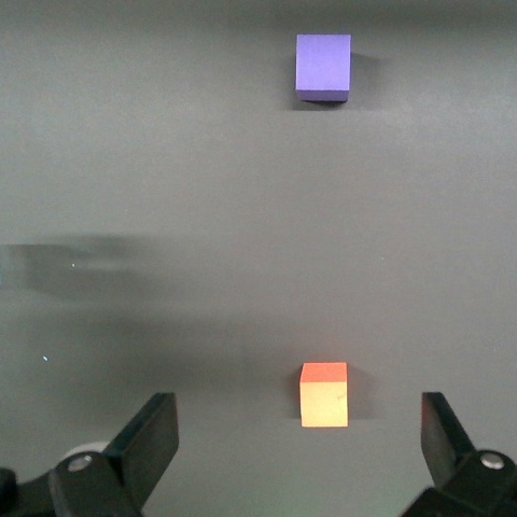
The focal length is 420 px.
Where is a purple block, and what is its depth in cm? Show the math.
Position in the image: (323, 54)
Edges: (296, 68), (349, 68)
Size in pixels = 349 − 296 = 53 px
Real size ≈ 6.0 cm
Distance from the camera = focal length × real size ÷ size in pixels = 420 × 6.0 ÷ 53 = 47.5 cm
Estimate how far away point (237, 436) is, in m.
0.611
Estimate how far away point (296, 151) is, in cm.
54.2
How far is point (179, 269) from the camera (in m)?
0.575
